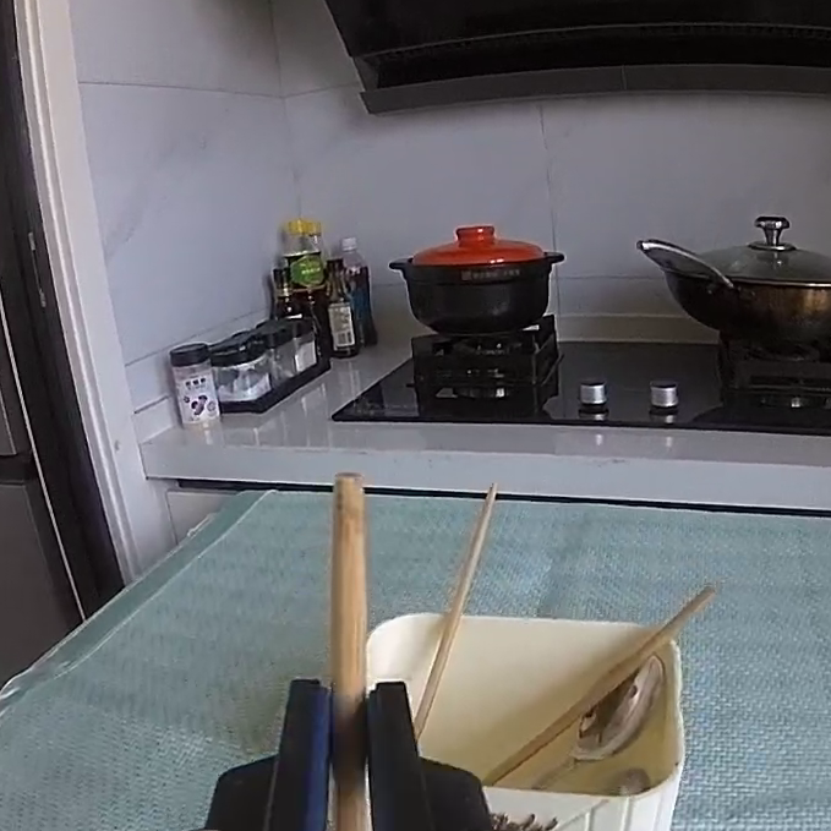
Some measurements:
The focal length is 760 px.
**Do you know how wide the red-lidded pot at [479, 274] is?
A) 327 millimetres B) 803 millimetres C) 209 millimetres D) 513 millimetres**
C

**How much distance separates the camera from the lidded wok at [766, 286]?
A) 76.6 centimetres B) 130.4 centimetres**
A

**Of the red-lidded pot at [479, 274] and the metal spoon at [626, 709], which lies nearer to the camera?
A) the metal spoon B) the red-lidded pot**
A

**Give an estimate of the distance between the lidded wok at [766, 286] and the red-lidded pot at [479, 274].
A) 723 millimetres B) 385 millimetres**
B

